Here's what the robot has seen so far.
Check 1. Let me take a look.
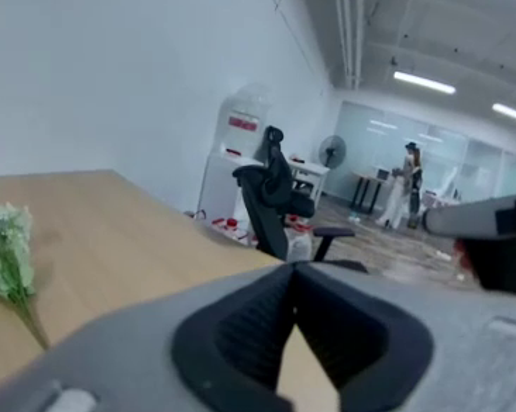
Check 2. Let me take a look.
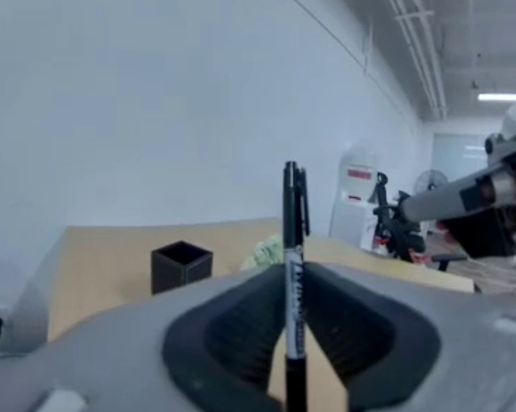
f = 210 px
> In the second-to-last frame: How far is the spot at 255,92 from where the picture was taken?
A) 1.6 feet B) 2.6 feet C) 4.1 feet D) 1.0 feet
C)
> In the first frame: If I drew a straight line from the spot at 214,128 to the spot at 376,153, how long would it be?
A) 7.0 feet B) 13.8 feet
B)
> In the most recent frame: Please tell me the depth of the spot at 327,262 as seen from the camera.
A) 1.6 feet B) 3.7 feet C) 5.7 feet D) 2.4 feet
D)
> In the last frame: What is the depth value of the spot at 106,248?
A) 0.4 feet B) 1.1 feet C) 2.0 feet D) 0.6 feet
C)
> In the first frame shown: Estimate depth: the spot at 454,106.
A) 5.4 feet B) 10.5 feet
B)
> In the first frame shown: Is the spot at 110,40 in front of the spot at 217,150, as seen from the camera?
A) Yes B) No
A)
